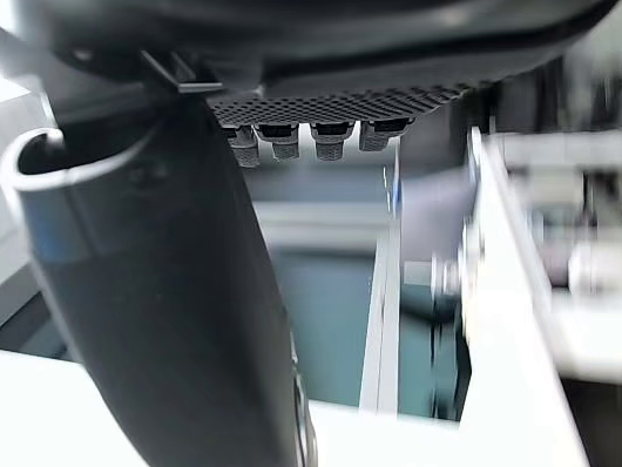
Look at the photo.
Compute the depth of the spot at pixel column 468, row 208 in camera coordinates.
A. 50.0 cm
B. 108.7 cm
B.
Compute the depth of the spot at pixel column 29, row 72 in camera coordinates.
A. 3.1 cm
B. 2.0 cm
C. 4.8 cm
C.
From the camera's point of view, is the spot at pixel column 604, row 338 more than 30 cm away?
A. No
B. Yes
B.
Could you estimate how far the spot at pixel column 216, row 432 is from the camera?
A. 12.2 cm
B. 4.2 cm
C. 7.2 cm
C.
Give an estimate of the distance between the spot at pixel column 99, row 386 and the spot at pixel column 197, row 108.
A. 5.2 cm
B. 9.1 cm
A.
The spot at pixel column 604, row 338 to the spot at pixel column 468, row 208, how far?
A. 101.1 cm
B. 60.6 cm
B.
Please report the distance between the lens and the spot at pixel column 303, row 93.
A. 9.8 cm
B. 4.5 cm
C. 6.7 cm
C.
